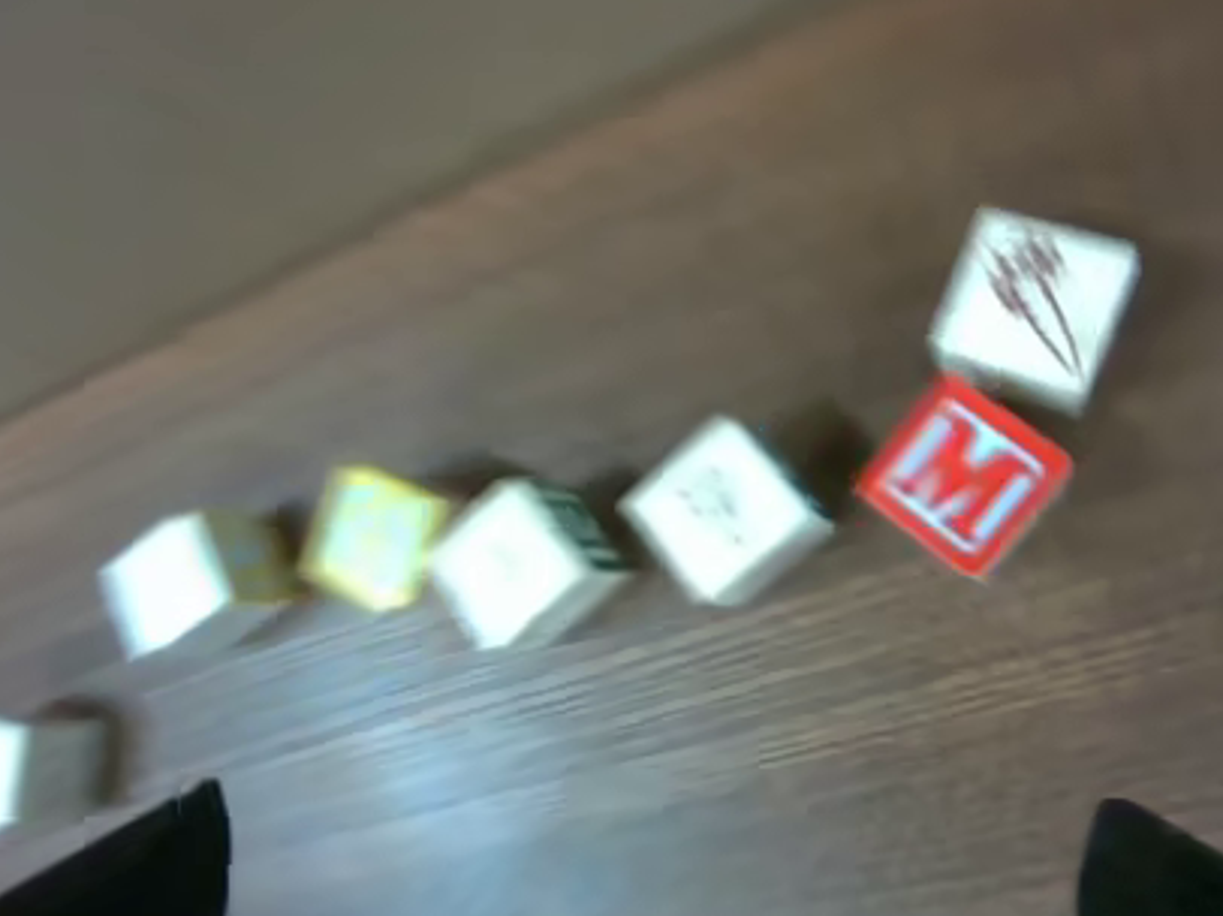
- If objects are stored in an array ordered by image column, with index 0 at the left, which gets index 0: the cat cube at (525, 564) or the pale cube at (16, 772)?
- The pale cube
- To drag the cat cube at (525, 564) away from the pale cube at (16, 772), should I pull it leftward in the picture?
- No
